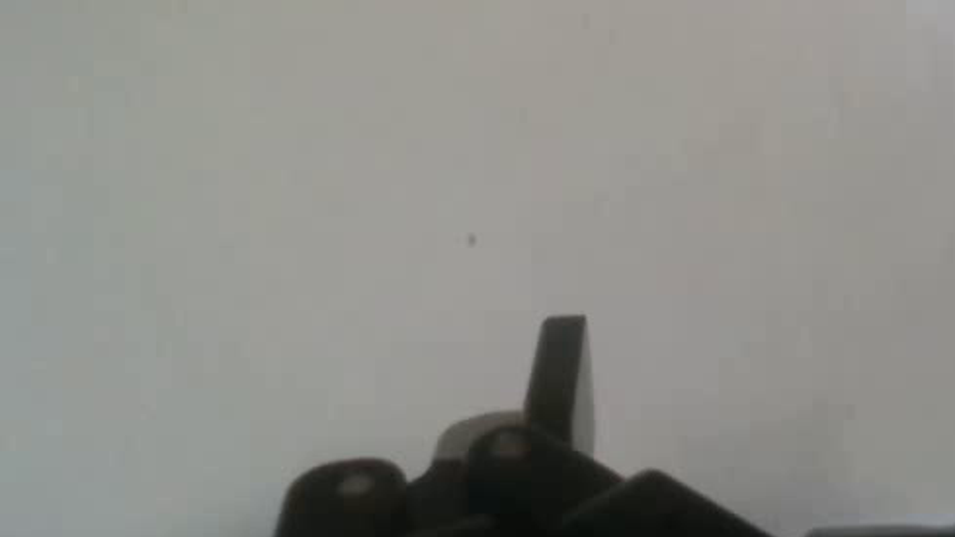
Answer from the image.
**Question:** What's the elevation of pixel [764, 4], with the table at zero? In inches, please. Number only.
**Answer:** 0.0

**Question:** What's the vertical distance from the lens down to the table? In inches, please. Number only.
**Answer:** 12.9

